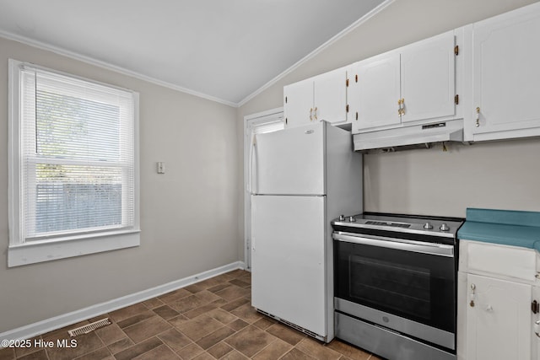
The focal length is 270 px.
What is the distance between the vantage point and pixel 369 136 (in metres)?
2.33

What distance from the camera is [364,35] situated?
2678 millimetres

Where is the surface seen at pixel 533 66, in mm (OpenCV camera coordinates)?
(1586, -685, 1607)

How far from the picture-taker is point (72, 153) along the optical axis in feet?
8.11

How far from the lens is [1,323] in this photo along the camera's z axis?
6.95ft

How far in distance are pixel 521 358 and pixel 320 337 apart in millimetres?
1214

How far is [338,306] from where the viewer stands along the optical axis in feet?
7.08

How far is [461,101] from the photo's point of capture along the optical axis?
185 cm

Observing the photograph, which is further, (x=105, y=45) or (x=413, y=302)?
(x=105, y=45)

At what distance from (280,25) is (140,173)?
213 centimetres

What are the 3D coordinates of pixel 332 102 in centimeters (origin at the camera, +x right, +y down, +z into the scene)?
(58, -73, 251)

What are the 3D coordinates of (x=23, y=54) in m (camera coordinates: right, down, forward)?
(-2.06, -1.05, 2.23)

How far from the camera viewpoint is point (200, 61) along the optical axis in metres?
2.96

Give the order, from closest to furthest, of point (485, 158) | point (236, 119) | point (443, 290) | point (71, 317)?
point (443, 290) → point (485, 158) → point (71, 317) → point (236, 119)

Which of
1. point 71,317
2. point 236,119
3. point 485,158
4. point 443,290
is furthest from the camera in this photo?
point 236,119

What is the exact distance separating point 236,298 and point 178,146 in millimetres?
1933

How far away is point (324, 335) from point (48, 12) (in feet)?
10.7

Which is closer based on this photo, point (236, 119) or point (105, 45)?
point (105, 45)

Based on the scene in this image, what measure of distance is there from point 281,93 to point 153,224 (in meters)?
2.25

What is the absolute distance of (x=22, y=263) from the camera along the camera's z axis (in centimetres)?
221

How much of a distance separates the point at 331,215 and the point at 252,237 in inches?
34.7

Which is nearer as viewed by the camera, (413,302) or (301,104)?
(413,302)

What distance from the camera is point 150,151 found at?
3.05 meters
